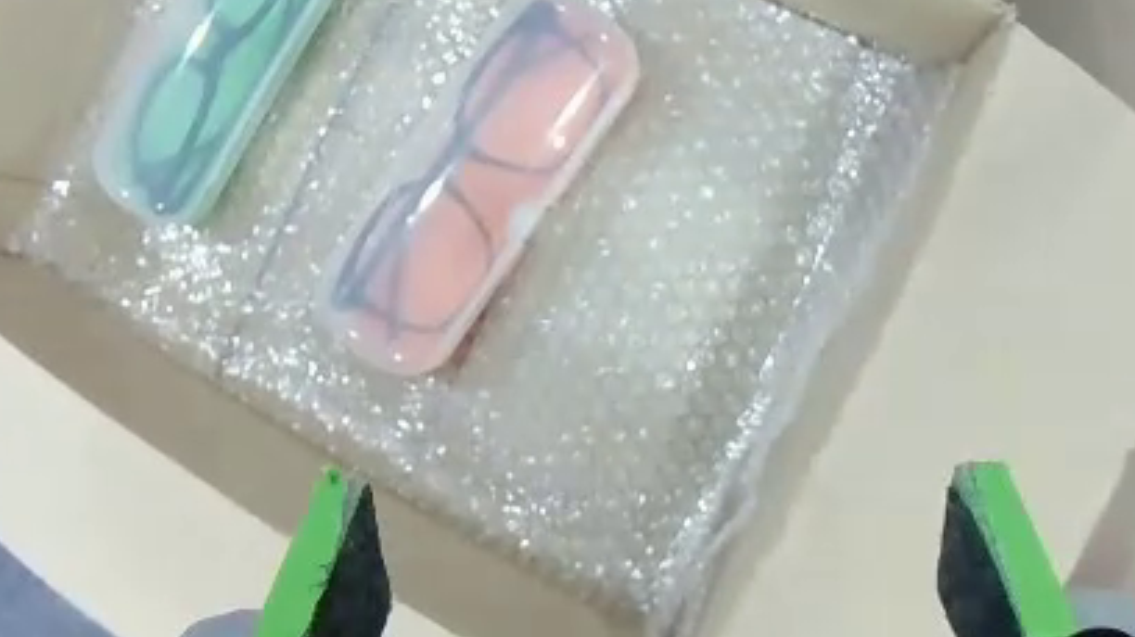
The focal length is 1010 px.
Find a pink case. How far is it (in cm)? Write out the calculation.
Position in the image: (485, 184)
Edges: (361, 358), (599, 15)
Size in pixels = √((599 − 361)² + (358 − 15)²) = 417 px
Real size ≈ 17.4 cm
Distance from the camera = focal length × real size / size in pixels = 1010 × 17.4 / 417 = 42.1 cm
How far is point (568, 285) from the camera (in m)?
0.402
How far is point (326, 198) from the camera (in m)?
0.418
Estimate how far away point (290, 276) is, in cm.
41.9
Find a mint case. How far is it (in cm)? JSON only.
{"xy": [235, 48], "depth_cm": 42.4}
